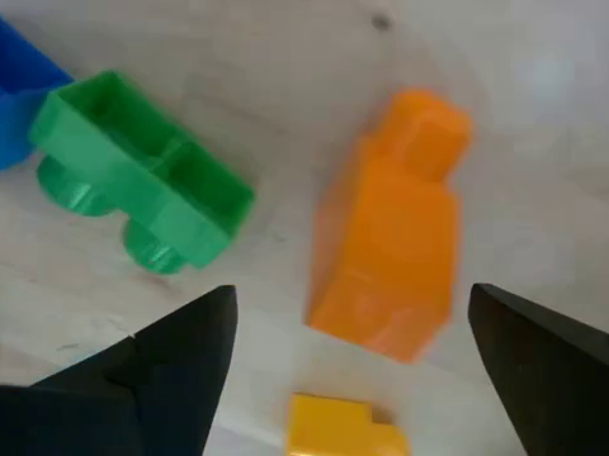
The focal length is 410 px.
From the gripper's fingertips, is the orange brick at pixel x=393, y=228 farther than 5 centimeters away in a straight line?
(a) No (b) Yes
(a) No
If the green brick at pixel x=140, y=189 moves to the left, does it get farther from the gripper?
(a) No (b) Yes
(b) Yes
